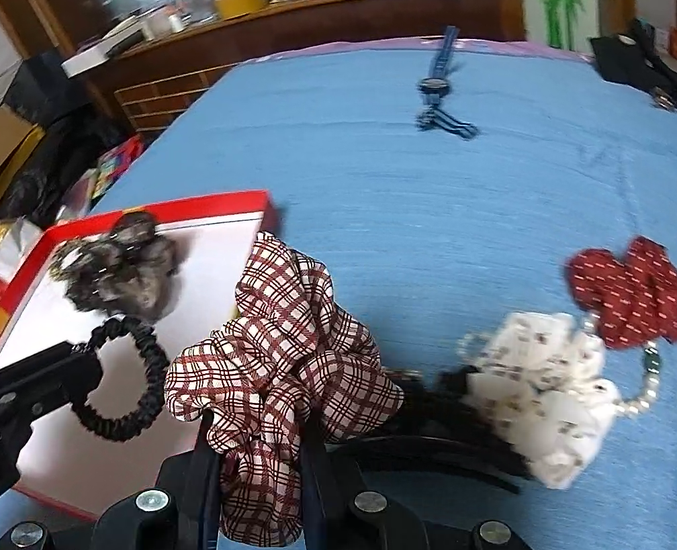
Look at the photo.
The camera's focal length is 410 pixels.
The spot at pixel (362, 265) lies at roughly 12 inches from the camera.
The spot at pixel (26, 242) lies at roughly 30 inches from the camera.
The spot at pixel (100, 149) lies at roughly 43 inches from the camera.
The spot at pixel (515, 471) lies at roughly 6 inches from the camera.
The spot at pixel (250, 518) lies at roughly 4 inches from the camera.
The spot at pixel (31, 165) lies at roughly 34 inches from the camera.
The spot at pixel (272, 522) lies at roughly 4 inches from the camera.
